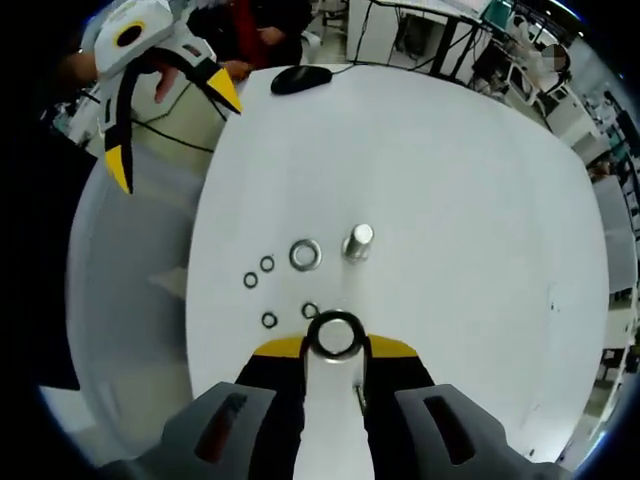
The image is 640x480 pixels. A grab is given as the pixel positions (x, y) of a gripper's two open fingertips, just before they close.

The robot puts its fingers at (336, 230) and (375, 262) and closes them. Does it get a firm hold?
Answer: Yes

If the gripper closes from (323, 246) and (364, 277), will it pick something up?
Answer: No

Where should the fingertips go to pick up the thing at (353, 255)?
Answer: [[336, 261], [381, 228]]

